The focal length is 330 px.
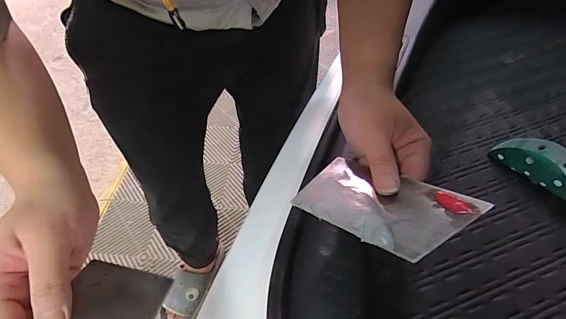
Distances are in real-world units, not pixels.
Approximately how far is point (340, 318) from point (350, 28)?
0.282m

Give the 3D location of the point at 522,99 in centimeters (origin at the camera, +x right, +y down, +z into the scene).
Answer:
(45.8, -11.5, 62.2)

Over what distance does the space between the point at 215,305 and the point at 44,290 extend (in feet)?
0.503

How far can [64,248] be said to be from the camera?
0.744 feet

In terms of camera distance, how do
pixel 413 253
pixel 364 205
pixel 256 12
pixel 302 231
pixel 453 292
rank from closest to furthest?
pixel 413 253, pixel 364 205, pixel 302 231, pixel 453 292, pixel 256 12

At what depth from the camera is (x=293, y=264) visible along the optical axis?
30.2 cm

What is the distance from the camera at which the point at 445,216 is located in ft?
0.765

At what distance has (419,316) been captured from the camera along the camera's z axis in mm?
385

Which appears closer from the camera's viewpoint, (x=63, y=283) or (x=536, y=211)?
(x=63, y=283)

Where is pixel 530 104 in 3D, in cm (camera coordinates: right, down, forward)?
(45.0, -10.0, 59.2)

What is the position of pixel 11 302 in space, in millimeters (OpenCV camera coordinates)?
(-179, 94, 215)

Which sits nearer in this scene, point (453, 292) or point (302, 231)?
point (302, 231)

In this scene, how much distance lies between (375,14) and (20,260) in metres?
0.360

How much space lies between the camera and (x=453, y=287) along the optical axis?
40.8 centimetres

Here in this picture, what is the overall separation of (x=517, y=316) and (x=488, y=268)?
5.9 cm

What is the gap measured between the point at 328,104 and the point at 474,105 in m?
0.322

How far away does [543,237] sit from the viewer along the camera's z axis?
0.436 meters

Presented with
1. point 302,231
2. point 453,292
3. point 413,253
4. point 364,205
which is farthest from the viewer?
point 453,292

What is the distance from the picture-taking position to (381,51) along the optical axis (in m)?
0.319

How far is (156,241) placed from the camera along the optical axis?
1066 mm

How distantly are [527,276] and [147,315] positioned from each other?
0.433 m

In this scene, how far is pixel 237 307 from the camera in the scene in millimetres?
314

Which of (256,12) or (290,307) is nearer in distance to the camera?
(290,307)
